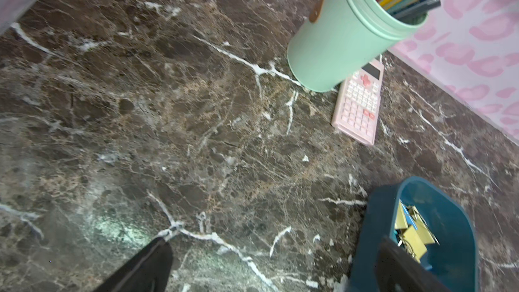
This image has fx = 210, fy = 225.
<question>Is the gripper going to be short of the box at [362, 251] even after moving 20 cm in the direction it points? Reply YES or NO.</question>
<answer>NO</answer>
<question>Is the box at [362, 251] higher or lower than the gripper's aim point in the wrist camera, and by what distance? Answer in cm.</question>
<answer>Down by 17.8 cm</answer>
<question>To get my fingers lined up with the box at [362, 251], which way and how far do I move sideways? Answer in cm.</question>
<answer>Right by 12.0 cm</answer>
